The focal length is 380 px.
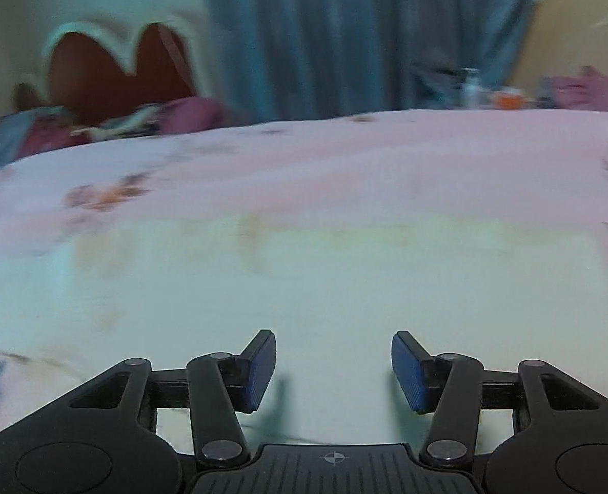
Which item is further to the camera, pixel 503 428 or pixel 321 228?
pixel 321 228

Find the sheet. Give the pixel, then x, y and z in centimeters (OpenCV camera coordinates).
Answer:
[335, 160], at (2.9, -8.4, 36.4)

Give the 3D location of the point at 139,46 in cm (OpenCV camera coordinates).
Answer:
(-76.2, -89.8, 145.3)

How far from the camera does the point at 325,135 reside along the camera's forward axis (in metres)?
0.411

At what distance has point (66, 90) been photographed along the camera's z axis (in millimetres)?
1635

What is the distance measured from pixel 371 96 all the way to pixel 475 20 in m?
0.508

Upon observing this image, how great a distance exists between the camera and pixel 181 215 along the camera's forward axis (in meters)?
0.344

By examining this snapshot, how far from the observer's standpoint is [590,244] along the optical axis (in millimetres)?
223

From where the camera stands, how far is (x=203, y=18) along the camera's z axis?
1355 millimetres

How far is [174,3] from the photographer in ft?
4.362

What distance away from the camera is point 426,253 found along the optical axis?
0.250 meters

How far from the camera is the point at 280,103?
1473 mm

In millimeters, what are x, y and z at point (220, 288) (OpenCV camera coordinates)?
(-59, 29, 266)

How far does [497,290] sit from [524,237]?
6.0cm

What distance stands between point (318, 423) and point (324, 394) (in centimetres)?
1.7

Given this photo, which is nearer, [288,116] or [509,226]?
[509,226]

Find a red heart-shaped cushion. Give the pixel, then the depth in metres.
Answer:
[120,78], 1.553 metres

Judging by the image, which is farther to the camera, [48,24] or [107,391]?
[48,24]

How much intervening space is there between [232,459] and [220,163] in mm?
378
